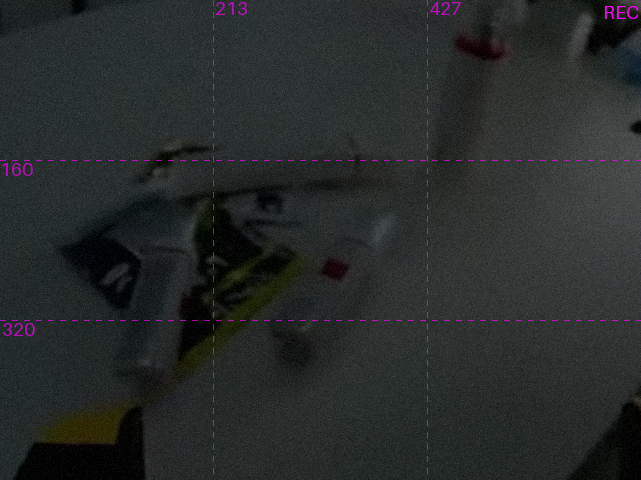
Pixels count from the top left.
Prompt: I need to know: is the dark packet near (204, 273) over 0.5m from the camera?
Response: no

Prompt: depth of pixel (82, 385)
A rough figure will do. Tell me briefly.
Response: Approximately 0.21m.

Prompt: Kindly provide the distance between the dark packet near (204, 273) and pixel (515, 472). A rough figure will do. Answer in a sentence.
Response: It's about 0.22m.

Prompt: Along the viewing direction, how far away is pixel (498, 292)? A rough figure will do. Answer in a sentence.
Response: The camera is 0.29m from pixel (498, 292).

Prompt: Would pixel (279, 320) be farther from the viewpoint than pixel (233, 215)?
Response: no

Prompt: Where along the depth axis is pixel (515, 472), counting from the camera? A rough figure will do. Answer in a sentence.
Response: The camera is 0.19m from pixel (515, 472).

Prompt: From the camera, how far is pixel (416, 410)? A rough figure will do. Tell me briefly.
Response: 0.22m.

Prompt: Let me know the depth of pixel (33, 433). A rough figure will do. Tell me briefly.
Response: Maybe 0.19m.

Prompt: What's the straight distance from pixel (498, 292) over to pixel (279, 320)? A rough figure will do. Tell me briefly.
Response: About 0.16m apart.

